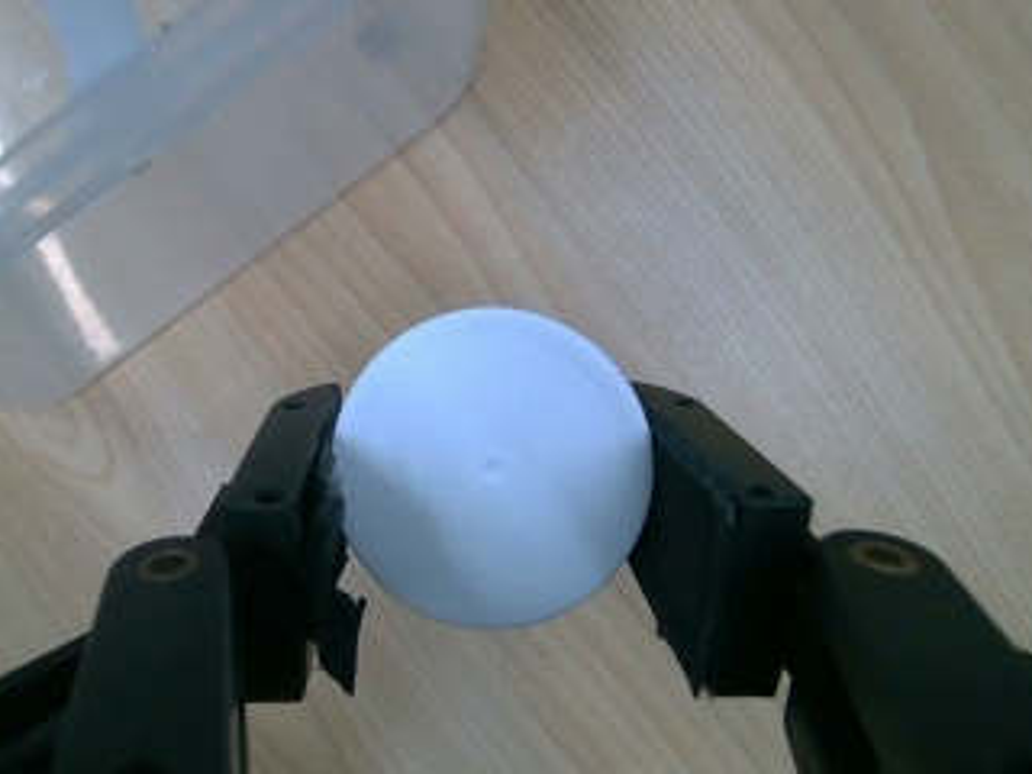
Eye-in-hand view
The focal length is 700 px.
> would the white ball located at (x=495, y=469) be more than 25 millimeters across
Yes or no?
yes
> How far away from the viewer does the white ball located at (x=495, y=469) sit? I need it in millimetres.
around 85 millimeters
